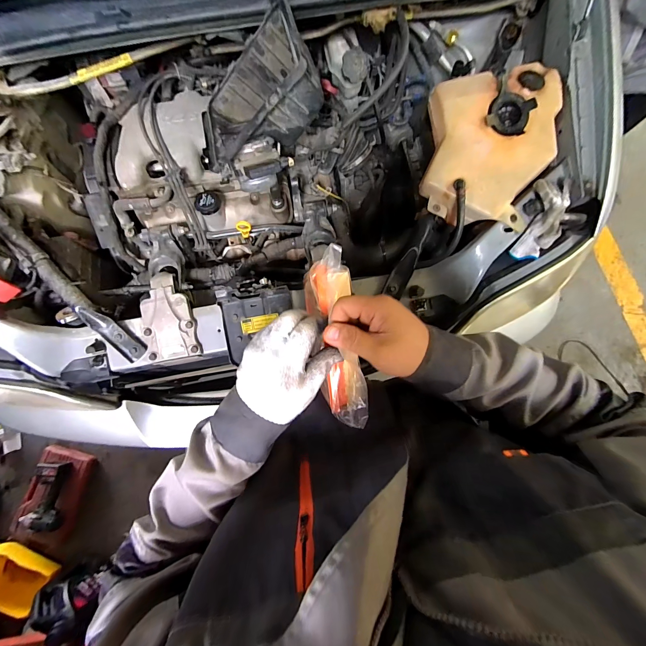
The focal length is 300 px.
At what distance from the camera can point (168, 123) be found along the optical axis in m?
0.671

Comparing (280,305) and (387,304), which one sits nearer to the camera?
(387,304)

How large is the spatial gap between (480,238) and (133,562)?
755 millimetres

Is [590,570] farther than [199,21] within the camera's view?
No

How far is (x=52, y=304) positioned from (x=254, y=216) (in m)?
0.508

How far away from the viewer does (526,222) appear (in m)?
0.607

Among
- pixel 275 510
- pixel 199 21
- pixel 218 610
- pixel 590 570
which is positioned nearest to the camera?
pixel 590 570

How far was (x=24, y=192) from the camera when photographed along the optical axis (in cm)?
68.5

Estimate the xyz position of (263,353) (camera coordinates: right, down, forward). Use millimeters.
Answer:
(-62, 32, 308)

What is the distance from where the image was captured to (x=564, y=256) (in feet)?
2.131

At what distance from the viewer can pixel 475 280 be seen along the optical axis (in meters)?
0.649

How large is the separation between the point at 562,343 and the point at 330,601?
1925mm

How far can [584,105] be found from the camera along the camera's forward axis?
60.4cm

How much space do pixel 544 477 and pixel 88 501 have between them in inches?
73.96

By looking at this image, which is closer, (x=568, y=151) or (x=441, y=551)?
(x=441, y=551)

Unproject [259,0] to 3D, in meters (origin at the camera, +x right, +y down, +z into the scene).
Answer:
(-0.110, -0.558, 0.516)

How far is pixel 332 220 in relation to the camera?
2.404 feet

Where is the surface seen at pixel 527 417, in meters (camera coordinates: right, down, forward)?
(0.212, 0.098, 0.308)

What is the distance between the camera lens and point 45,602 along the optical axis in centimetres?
115.0

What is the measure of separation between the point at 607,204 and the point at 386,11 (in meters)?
0.587

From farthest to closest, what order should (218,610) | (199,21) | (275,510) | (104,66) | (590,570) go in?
(104,66)
(199,21)
(275,510)
(218,610)
(590,570)

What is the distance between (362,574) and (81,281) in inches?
30.72

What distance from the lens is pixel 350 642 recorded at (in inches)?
5.97
